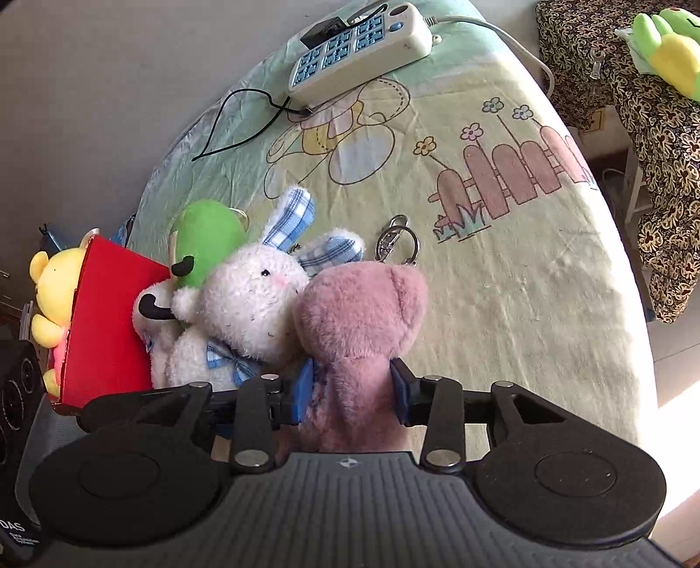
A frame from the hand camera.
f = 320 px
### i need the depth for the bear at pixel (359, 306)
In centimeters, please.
I'd estimate 13.3 cm.

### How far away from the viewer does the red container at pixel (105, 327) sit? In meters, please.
About 0.277 m from the camera.

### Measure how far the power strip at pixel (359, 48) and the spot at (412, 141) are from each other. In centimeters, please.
Around 13.9 cm, point to point.

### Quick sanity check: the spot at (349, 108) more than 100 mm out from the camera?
Yes.

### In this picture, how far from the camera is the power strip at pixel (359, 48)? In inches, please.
10.5 in or so.

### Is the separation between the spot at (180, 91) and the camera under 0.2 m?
No.

